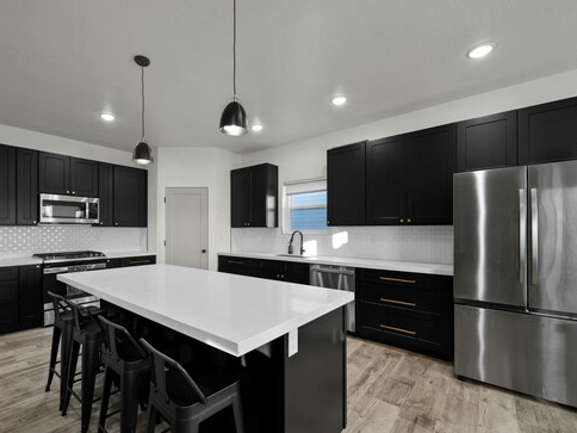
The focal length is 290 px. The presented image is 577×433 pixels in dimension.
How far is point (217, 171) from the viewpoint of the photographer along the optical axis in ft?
16.6

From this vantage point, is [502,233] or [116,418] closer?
[116,418]

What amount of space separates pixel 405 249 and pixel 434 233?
1.26ft

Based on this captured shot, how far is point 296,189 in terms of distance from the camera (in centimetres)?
491

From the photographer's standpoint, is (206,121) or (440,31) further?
(206,121)

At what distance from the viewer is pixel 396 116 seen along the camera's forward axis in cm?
393

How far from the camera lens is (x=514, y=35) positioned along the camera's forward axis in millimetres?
2391

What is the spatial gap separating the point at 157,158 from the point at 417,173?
160 inches

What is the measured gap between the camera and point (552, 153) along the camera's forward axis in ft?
9.20

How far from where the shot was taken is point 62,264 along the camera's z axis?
145 inches

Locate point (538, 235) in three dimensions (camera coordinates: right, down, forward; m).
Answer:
(1.91, 0.15, 2.42)

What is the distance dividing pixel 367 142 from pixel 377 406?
290cm

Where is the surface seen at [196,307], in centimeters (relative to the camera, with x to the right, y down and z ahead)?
(-49, 47, 143)

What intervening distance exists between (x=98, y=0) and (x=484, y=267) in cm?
352

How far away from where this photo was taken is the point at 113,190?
4688 mm

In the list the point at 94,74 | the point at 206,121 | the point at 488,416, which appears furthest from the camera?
the point at 206,121

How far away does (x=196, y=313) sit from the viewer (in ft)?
4.34

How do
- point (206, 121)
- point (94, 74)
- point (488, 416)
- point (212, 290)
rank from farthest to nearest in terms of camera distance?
point (206, 121) > point (94, 74) > point (488, 416) > point (212, 290)

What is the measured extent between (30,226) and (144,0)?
3.82 metres

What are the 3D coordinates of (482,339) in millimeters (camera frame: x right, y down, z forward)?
(1644, 1063, 2616)

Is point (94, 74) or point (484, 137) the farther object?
point (484, 137)

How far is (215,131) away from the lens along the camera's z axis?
4283 mm

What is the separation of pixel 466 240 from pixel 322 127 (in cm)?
243
